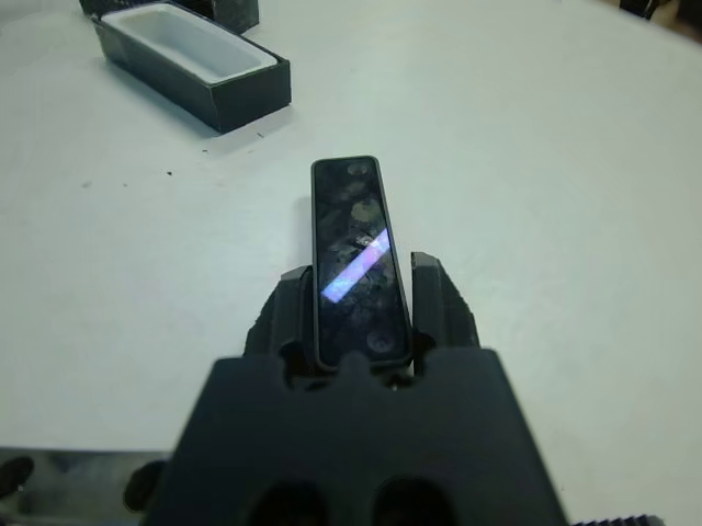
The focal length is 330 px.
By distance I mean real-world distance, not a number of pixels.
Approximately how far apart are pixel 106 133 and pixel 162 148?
2.9 centimetres

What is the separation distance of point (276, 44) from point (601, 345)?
25.9 cm

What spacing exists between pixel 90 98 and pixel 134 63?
2.9 centimetres

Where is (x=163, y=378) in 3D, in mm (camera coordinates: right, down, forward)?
(-58, 29, 95)

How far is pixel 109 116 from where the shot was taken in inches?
6.20

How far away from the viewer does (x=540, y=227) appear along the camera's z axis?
0.15m

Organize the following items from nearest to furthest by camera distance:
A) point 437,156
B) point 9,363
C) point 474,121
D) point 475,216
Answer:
point 9,363 → point 475,216 → point 437,156 → point 474,121

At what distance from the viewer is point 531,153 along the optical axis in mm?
182

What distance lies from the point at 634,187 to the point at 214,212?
0.21 m

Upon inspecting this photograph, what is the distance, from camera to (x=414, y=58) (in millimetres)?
234

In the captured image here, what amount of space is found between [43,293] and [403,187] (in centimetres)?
14.2

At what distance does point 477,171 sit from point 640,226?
0.272 feet

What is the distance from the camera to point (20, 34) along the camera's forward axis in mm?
198

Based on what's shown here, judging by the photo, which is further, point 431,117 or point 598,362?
point 431,117

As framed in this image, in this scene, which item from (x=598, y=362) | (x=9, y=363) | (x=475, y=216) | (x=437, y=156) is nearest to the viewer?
(x=9, y=363)

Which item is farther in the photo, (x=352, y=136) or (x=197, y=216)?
(x=352, y=136)

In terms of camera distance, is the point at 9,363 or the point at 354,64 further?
the point at 354,64

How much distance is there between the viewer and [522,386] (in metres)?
0.11

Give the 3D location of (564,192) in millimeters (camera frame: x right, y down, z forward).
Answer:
(103, -46, 167)

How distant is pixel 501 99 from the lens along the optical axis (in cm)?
21.5

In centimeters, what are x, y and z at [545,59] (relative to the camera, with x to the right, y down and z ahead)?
(14.8, -18.0, 26.1)

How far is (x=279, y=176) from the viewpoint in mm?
148

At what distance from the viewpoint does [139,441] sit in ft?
0.28
